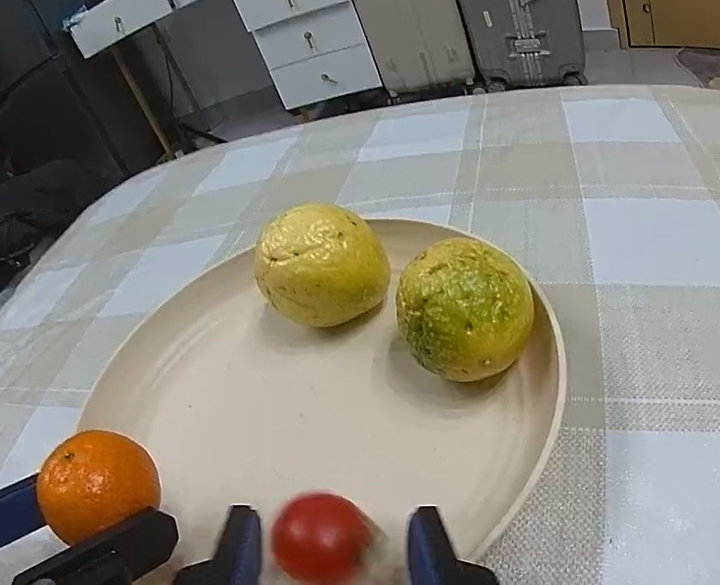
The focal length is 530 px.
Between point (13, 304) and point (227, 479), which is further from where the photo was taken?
point (13, 304)

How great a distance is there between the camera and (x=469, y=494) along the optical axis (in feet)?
0.49

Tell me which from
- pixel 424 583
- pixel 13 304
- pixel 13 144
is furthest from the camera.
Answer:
pixel 13 144

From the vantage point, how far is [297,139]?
448 mm

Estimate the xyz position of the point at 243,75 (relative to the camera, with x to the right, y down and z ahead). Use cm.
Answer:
(-47.5, -94.0, 207.4)

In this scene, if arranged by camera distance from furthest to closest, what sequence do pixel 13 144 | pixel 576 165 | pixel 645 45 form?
1. pixel 13 144
2. pixel 645 45
3. pixel 576 165

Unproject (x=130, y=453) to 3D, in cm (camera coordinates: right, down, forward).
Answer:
(-7.3, 4.9, 14.9)

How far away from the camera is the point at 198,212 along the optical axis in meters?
0.39

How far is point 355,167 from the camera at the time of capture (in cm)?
36.6

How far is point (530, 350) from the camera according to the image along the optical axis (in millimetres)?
176

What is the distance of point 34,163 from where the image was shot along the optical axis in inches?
76.50

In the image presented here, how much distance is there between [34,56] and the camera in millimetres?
1591

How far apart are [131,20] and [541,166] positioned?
1.71 m

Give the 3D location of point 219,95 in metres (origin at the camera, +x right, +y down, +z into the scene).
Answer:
(-0.596, -0.888, 2.151)

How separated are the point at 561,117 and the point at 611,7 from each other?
1.83 metres

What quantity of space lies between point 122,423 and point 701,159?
351mm

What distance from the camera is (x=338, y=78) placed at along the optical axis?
1.63 meters

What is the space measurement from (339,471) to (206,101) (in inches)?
90.58

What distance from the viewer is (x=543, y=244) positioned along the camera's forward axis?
242 millimetres

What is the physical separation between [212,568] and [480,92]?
1.67 meters

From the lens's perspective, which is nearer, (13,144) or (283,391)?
(283,391)

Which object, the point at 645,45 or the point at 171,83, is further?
the point at 171,83

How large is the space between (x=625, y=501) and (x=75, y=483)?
168 millimetres
